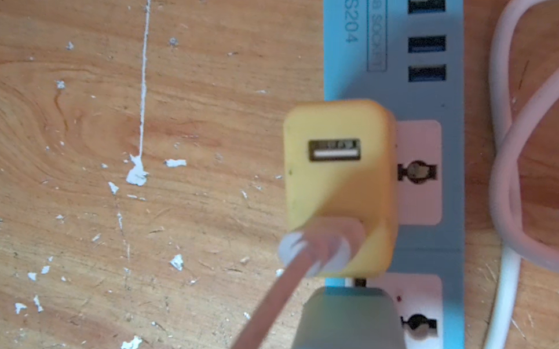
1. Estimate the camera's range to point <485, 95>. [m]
~0.148 metres
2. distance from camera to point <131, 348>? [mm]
~206 millimetres
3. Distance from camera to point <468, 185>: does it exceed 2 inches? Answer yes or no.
yes
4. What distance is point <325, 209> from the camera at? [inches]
~3.8 inches
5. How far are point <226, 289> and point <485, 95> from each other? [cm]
~14.0 centimetres
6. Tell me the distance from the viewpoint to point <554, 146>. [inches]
~5.5 inches
